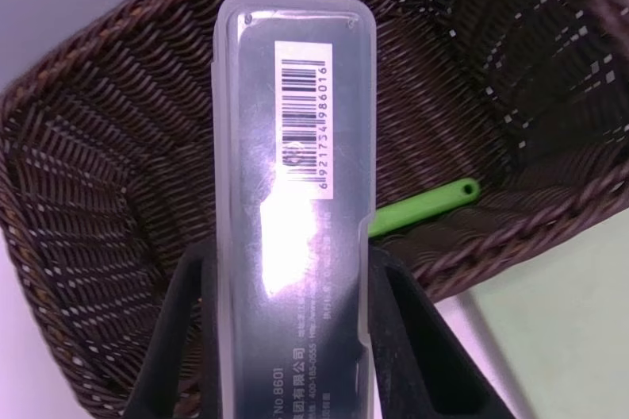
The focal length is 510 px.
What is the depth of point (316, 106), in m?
0.144
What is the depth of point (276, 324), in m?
0.149
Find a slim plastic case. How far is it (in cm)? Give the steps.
Location: (294, 67)
Opposite edges: (219, 264), (366, 264)
Size in pixels = 366 - 219 = 147 px
Real size ≈ 4.3 cm
Distance = focal length · real size / size in pixels = 510 · 4.3 / 147 = 14.9 cm
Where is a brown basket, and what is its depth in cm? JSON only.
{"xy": [534, 101], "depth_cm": 26.1}
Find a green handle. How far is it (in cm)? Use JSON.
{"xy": [410, 210], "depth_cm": 29.9}
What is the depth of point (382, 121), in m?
0.318
